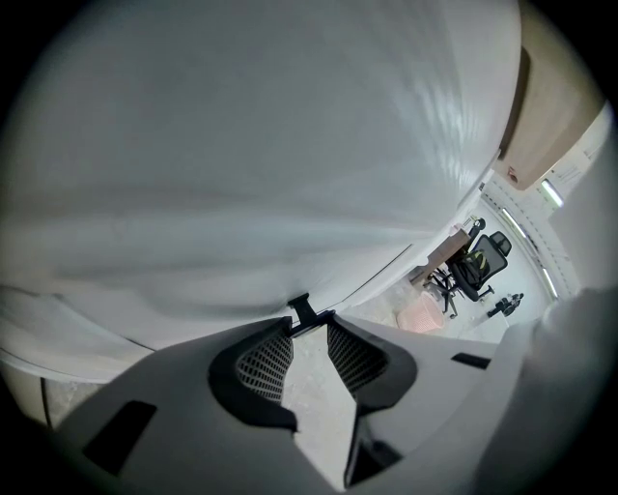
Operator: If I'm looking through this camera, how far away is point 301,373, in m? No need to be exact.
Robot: About 0.48 m
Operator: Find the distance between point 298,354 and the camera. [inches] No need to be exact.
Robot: About 21 in
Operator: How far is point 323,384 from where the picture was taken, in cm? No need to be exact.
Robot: About 47 cm
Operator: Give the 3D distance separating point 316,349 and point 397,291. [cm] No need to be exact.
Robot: About 96 cm
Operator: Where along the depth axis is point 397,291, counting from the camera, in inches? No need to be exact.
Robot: About 46 in
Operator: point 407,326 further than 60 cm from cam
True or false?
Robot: True
